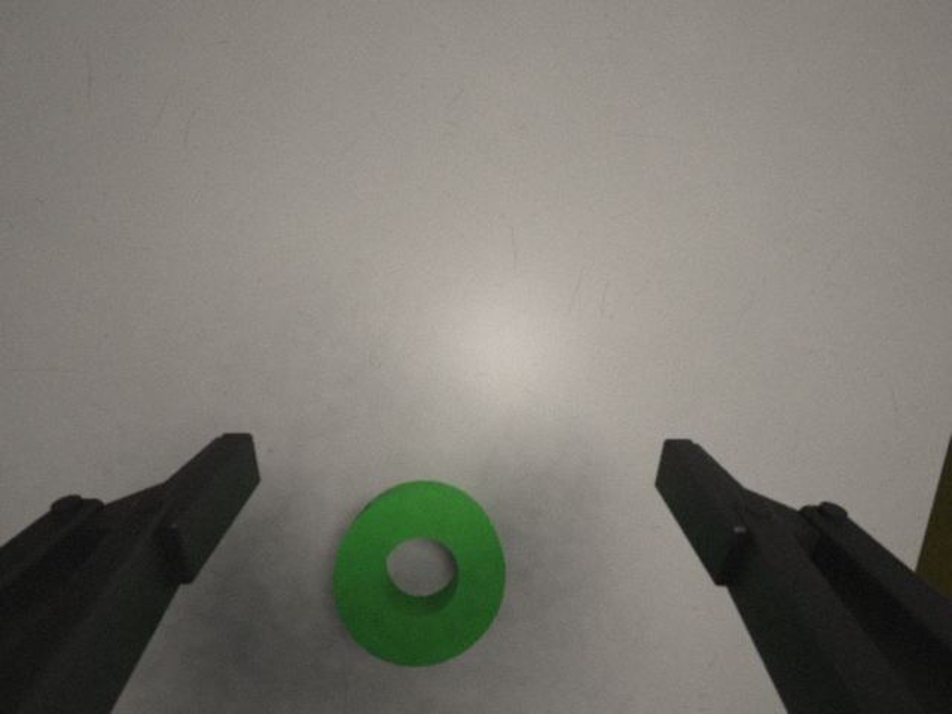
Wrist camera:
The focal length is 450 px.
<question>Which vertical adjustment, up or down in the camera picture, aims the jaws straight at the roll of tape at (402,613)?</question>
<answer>down</answer>
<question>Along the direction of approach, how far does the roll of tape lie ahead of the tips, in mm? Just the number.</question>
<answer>35</answer>
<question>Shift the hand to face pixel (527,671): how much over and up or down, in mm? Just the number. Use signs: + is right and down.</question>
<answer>[+28, +143]</answer>
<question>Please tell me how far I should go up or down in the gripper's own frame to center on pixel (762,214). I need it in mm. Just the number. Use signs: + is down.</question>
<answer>-49</answer>
